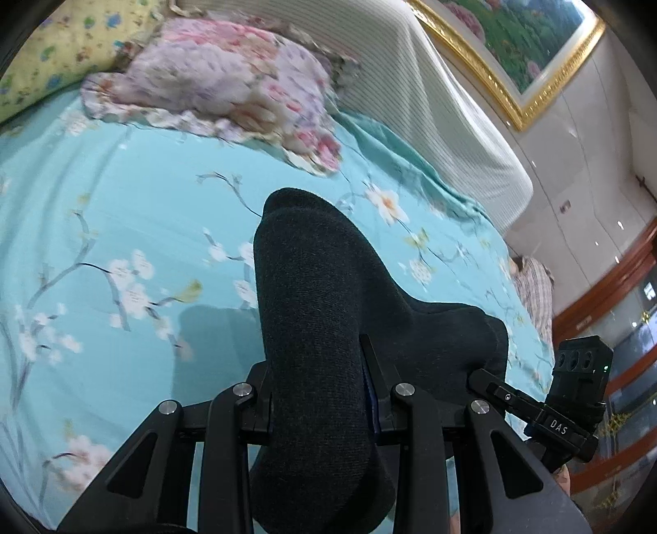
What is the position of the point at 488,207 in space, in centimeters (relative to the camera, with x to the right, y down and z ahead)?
(58.8, -24.4, 74.0)

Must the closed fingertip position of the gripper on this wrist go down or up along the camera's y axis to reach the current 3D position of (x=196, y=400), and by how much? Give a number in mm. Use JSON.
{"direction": "down", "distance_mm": 48}

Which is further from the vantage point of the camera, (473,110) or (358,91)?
(473,110)

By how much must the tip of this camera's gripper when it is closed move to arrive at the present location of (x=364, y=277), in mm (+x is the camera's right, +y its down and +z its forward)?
(22, -34, 3)

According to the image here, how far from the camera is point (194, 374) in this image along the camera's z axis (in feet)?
0.485

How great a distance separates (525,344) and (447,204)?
433 mm

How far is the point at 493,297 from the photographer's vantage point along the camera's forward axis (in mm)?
501

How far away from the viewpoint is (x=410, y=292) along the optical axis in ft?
1.138

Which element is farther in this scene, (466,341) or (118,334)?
(466,341)

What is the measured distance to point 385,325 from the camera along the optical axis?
0.145 meters

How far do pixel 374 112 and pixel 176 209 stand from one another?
0.477 metres

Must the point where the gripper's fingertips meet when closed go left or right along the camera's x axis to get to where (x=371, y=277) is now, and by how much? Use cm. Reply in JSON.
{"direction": "right", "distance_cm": 2.7}

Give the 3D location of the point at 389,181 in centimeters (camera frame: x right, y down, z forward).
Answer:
(14.8, -20.9, 52.5)

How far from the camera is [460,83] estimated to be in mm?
557

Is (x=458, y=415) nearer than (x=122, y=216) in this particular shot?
Yes

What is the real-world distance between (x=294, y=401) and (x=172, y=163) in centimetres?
28.4

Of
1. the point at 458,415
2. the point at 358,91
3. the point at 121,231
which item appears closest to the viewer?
the point at 458,415

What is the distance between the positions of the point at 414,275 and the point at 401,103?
15.75 inches

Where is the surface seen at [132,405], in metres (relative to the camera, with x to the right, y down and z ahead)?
(-0.120, 0.081, 0.109)

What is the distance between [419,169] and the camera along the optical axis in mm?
580

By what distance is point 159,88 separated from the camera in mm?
231

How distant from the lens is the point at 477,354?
16.7 cm

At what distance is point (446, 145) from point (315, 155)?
414 millimetres

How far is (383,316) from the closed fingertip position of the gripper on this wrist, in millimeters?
40

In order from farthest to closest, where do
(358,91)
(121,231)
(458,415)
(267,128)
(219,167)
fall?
(358,91)
(267,128)
(219,167)
(121,231)
(458,415)

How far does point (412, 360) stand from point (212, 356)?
0.452 ft

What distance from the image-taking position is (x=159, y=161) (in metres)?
0.223
